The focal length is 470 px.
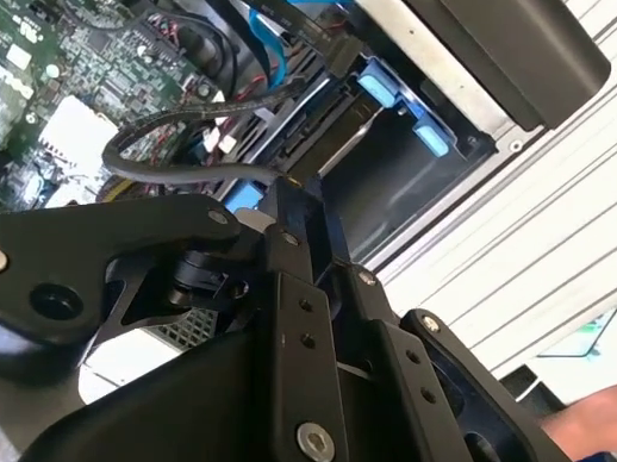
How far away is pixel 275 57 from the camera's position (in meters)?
0.22

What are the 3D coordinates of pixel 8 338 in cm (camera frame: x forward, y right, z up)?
(5.9, -3.9, -1.4)

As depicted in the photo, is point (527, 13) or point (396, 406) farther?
point (527, 13)

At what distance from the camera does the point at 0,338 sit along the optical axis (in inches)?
2.31

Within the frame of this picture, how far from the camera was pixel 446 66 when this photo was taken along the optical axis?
172 millimetres

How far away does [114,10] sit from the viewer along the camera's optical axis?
0.30 metres

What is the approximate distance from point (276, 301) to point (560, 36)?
0.502ft

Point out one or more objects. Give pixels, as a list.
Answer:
- black wire (193, 169)

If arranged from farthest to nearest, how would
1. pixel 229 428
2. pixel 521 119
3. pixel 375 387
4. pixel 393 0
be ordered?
1. pixel 521 119
2. pixel 393 0
3. pixel 375 387
4. pixel 229 428

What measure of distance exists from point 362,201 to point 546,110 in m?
0.11

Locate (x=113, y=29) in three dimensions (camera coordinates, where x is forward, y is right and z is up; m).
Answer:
(0.298, -0.126, 0.131)

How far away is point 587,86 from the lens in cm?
17.7

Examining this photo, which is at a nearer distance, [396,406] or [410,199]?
[396,406]

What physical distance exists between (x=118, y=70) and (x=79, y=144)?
62 mm

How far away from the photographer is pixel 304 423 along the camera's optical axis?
2.51 inches

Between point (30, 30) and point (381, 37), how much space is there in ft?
0.81

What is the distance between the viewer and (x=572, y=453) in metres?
0.64

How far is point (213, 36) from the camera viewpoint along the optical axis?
0.30 m
